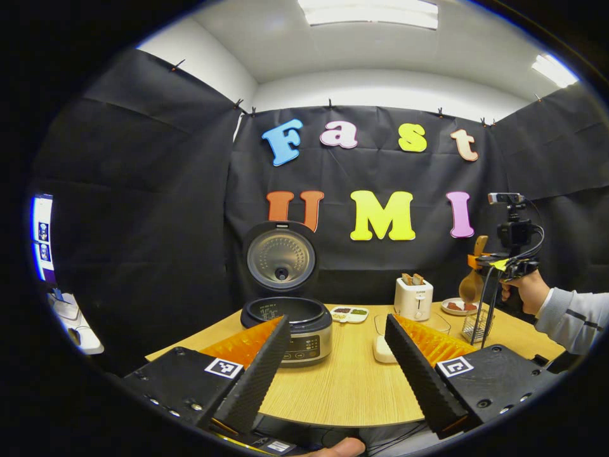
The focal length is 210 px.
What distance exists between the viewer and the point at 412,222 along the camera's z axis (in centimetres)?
93.5

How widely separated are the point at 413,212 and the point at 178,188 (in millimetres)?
1196

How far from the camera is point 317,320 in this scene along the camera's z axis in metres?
0.419

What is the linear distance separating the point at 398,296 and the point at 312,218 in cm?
60.0

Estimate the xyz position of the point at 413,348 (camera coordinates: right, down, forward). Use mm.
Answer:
(58, 78, 83)

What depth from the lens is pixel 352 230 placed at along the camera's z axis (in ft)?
3.276

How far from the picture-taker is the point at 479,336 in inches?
13.76

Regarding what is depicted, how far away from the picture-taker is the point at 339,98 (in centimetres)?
119.8

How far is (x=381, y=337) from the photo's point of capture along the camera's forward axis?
46.8cm

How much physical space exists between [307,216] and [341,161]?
39.9 cm

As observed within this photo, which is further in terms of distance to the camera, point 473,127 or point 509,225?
point 473,127

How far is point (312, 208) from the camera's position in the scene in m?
1.050

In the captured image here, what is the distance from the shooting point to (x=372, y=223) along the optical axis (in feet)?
3.224

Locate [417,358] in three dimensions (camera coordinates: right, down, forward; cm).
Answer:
(5.5, 7.9, 7.3)

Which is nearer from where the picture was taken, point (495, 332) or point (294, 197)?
point (495, 332)

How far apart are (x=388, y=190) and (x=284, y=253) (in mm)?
705

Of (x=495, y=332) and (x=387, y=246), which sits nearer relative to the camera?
(x=495, y=332)

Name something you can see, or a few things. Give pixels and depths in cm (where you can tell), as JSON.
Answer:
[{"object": "wooden table", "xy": [345, 388]}, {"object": "white toaster", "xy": [413, 296], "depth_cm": 59.6}, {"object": "small divided dish", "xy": [349, 313], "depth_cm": 73.9}, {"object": "spoon", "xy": [469, 288]}, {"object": "wire chopstick holder", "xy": [477, 325]}, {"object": "rice cooker", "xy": [319, 331], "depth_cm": 38.6}]
